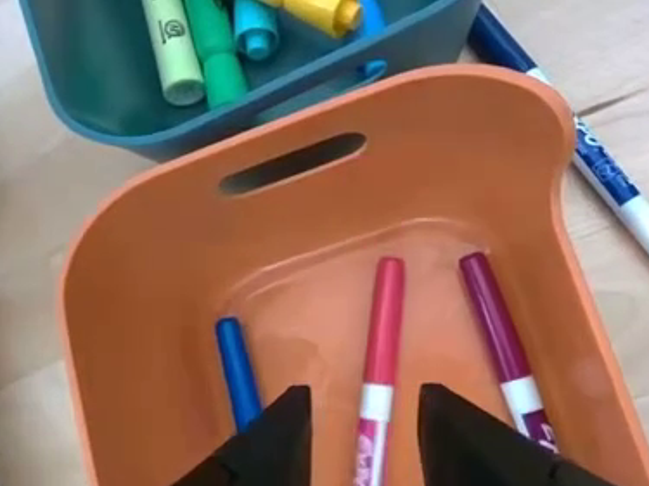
### Is the x-value of the red marker at pixel [385, 329] larger than that of the blue marker at pixel [492, 44] in the image? Format: JSON
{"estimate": "no"}

### In standard image pixel coordinates, would the check x(the red marker at pixel [385, 329]) < x(the green marker at pixel [218, 71]) pass? Format: JSON
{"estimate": "no"}

### If horizontal pixel positions are counted from the image's right edge, is the blue marker at pixel [492, 44]'s value smaller or larger than the gripper's? Format: JSON
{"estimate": "smaller"}

